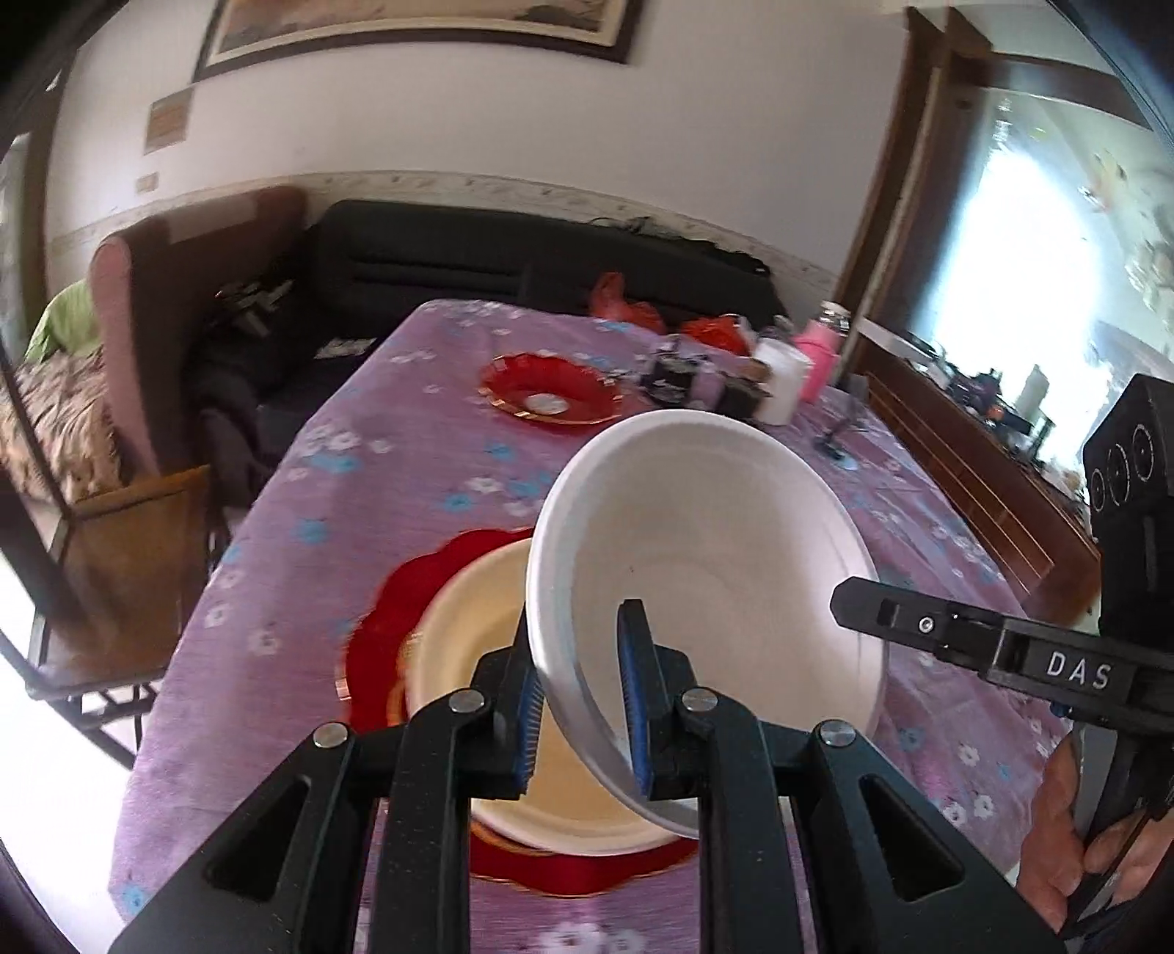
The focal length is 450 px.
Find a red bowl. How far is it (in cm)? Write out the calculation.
Location: (523, 385)
Edges: (481, 382), (622, 397)
Size in the image = sqrt((622 - 481)^2 + (397 - 382)^2) = 142 px
Real size: about 15.8 cm
Distance from the camera = focal length * real size / size in the image = 450 * 15.8 / 142 = 50.1 cm
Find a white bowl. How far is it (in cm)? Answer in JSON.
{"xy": [690, 514], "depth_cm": 16.2}
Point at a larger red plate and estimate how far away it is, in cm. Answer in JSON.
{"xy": [373, 677], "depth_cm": 17.9}
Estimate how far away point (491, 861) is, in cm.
13.2
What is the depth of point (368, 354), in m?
1.284
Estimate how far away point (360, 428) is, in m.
0.371
